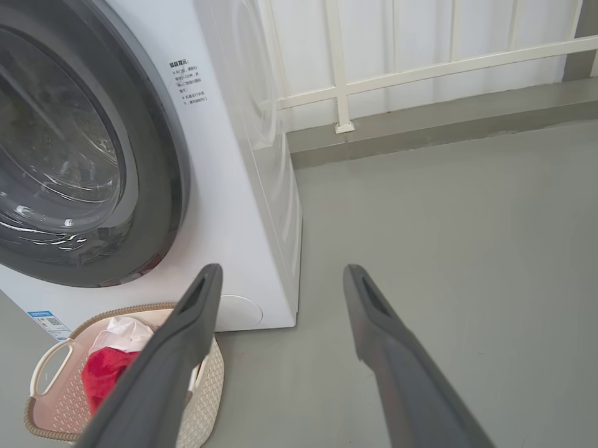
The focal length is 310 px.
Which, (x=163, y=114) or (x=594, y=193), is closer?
(x=163, y=114)

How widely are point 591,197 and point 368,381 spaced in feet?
2.489

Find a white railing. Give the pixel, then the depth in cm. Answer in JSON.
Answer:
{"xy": [437, 70], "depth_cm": 118.9}

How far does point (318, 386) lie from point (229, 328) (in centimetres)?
21.3

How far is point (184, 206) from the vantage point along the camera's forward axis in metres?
0.414

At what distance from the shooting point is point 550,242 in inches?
28.09

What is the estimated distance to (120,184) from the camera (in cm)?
41.5

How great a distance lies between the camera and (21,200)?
19.02 inches

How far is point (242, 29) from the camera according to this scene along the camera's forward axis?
18.49 inches

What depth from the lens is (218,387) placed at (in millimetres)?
503

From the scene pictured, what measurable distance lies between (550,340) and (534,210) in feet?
1.310

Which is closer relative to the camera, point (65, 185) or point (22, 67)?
point (22, 67)

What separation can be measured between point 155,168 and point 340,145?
3.059ft

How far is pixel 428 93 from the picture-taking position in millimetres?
1317

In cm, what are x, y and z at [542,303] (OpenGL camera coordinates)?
(45.5, -15.0, -59.0)

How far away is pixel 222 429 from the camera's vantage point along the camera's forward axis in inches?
19.21

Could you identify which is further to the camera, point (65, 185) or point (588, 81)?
point (588, 81)

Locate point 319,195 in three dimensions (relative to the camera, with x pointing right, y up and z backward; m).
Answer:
(0.067, 0.099, -1.086)
